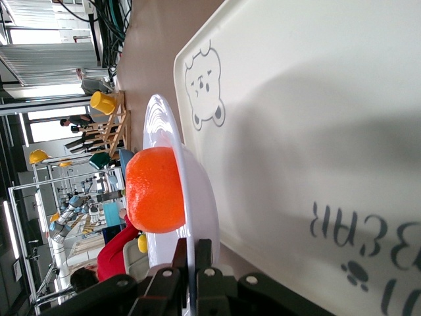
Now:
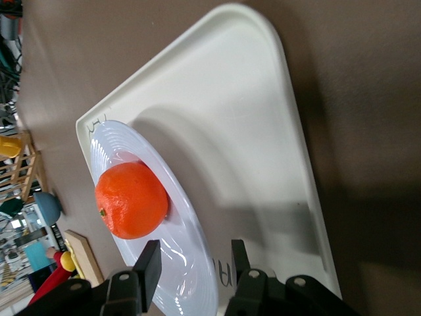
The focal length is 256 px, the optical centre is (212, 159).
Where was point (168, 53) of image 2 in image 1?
out of view
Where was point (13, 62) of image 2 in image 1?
[122, 20]
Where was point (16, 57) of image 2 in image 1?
[126, 13]
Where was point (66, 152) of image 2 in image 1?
hidden
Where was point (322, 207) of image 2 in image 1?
out of view
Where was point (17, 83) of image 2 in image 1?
[122, 44]
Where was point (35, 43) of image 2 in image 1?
out of view
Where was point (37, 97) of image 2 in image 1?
[137, 51]
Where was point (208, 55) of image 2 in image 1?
out of view
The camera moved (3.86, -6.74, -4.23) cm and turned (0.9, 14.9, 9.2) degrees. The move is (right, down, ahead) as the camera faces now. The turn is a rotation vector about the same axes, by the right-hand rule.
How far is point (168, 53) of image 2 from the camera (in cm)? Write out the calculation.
In image 1: out of view, so can't triangulate
Depth by eye ≈ 17.9 cm
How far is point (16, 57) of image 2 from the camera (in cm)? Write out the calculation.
In image 1: (126, 13)
Lens distortion: small
Corrected for the turn = (126, 13) rotated by (-0.9, -14.9, -9.2) degrees = (17, 21)
Disparity in y = 21 - 57 = -36 px
Pixels from centre = 21 - 159 = -138 px
Depth = (focal length * move down - pixels from centre * move ahead) / disparity = (256 * (-6.74) - (-138) * (-4.23)) / (-36) = (-1725.44 - 583.74) / (-36) = -2309.18 / (-36) = 64.1 cm
